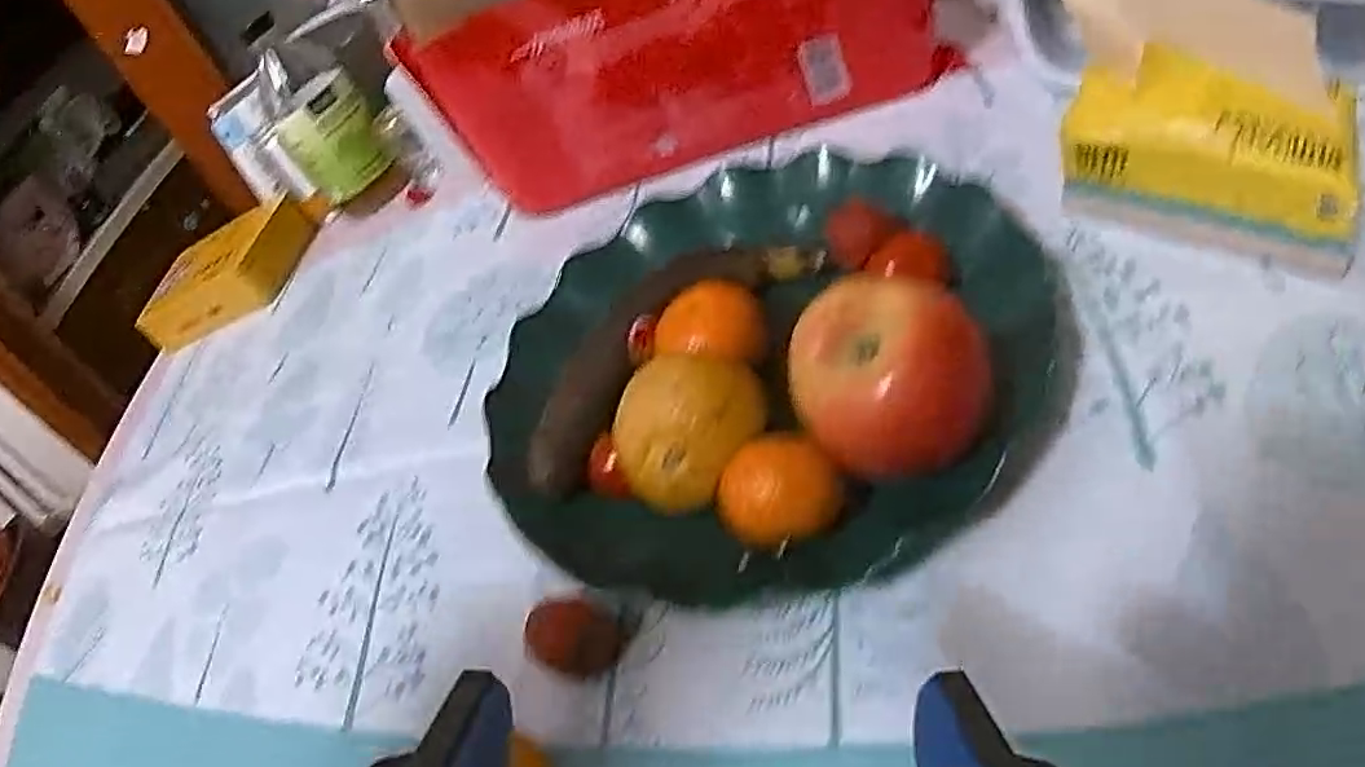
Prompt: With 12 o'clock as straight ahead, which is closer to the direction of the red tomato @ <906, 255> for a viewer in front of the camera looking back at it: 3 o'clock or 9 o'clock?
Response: 9 o'clock

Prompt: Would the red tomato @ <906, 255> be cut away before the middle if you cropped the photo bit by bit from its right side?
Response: Yes

